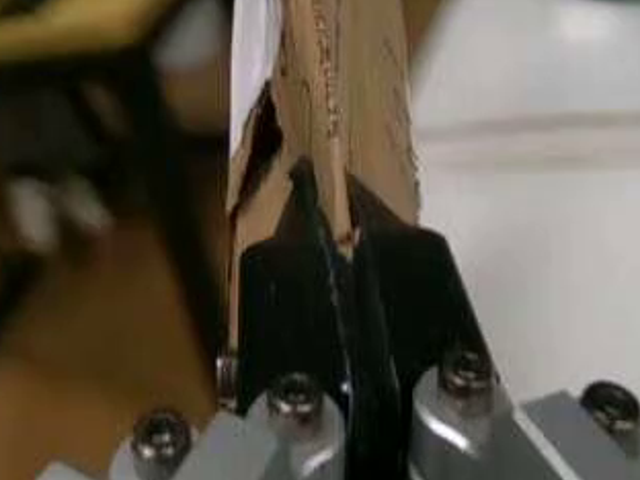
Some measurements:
- How far from pixel (536, 40) is pixel (113, 163) (m)?
- 1.895 metres
- Pixel (117, 42) — depth (m)?
- 0.872 metres
- Measure pixel (101, 425) to pixel (17, 83), straight line. [m]
- 0.713 metres
- How much is the distance from pixel (117, 42) to pixel (72, 189) (m)?
- 1.134 metres
- Is the camera more than 1.1 metres away from pixel (113, 163)? (Y/N)
- Y
